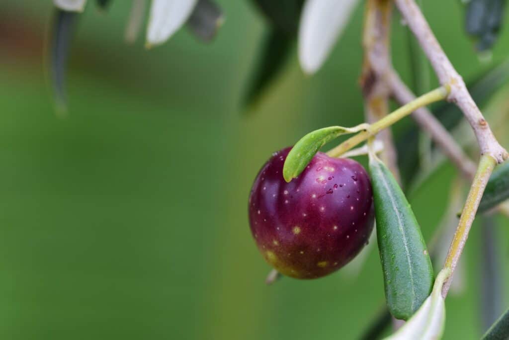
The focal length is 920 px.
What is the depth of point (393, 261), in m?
0.130
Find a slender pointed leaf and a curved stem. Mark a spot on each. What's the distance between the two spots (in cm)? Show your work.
Slender pointed leaf: at (399, 246), depth ≈ 13.1 cm
Curved stem: at (468, 215), depth ≈ 12.3 cm
Gap across the image ≈ 0.9 cm
Depth gap = 13.1 - 12.3 = 0.8 cm
Total distance = √(gap across the image² + depth gap²) = √(0.9² + 0.8²) = 1.2 cm
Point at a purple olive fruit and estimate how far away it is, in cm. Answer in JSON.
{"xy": [311, 214], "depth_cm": 13.3}
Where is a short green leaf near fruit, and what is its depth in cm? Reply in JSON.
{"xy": [312, 147], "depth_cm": 13.1}
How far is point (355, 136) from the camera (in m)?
0.135
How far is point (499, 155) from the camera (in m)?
0.129
